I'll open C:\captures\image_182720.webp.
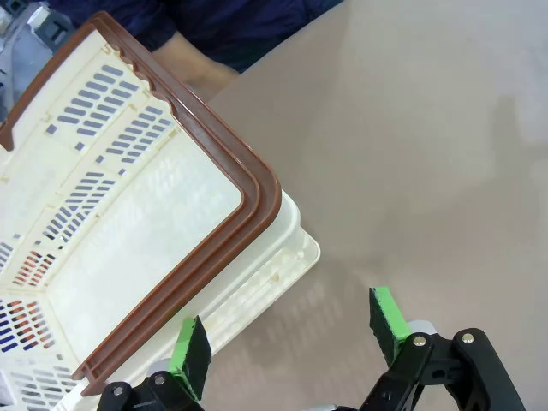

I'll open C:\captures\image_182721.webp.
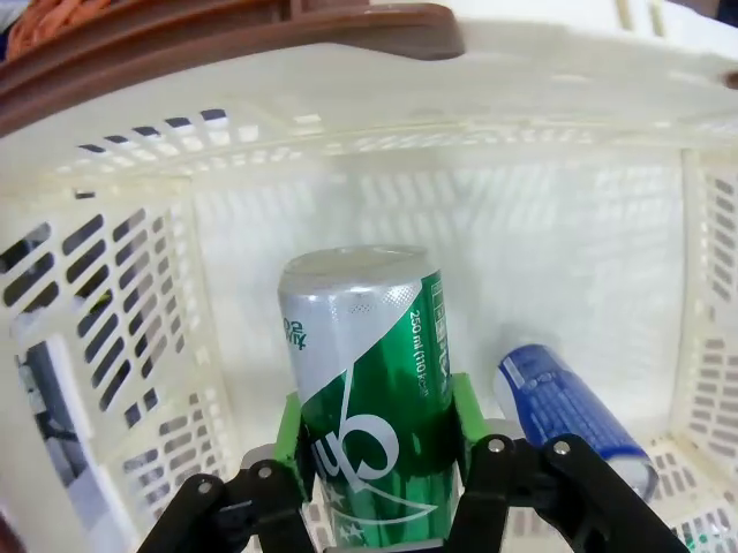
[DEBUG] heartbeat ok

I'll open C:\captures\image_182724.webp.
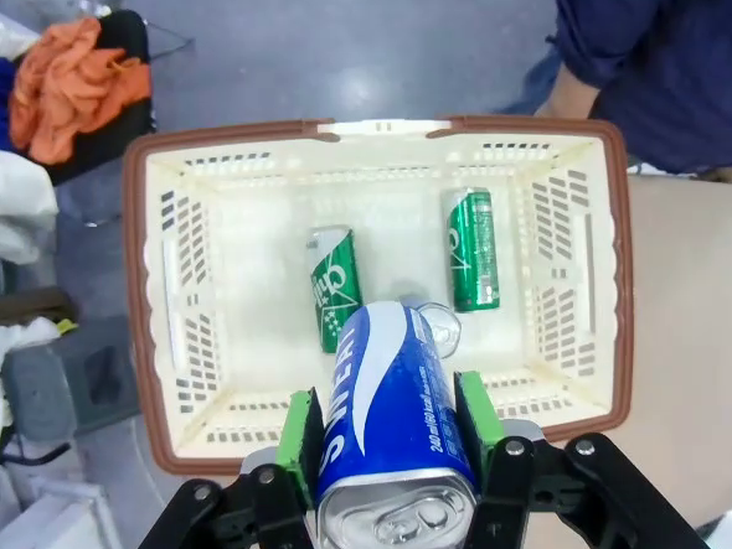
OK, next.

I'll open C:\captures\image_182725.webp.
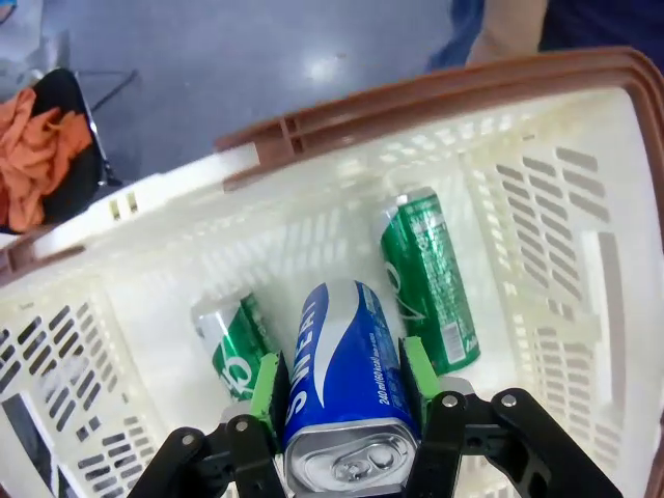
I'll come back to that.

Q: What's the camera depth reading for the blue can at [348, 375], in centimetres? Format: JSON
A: {"value_cm": 12.2}
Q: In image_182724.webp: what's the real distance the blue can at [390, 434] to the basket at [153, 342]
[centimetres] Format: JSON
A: {"value_cm": 23.4}
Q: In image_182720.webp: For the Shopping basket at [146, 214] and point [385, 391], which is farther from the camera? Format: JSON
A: {"value": "Shopping basket at [146, 214]"}
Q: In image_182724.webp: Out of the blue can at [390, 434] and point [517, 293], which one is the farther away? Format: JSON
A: {"value": "point [517, 293]"}
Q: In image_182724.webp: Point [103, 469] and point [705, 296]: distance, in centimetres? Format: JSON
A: {"value_cm": 172.0}
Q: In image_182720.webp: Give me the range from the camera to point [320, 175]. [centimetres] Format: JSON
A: {"value_cm": 34.2}
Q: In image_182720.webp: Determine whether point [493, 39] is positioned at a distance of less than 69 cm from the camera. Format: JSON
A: {"value": true}
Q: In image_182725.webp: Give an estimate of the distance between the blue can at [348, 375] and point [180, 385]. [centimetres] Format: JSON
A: {"value_cm": 23.5}
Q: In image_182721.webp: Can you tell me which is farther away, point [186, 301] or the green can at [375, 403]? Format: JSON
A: {"value": "point [186, 301]"}
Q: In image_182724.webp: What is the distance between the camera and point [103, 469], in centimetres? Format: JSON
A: {"value_cm": 124.9}
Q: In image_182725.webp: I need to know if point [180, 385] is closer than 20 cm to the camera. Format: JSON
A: {"value": false}
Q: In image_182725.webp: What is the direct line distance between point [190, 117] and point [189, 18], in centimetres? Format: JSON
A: {"value_cm": 34.0}
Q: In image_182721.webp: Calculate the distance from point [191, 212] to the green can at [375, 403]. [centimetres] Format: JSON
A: {"value_cm": 18.7}
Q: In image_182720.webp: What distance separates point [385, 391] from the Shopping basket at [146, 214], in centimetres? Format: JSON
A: {"value_cm": 34.1}
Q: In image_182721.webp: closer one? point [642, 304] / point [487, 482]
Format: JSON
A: {"value": "point [487, 482]"}
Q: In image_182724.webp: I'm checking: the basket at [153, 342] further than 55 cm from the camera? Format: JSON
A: {"value": false}
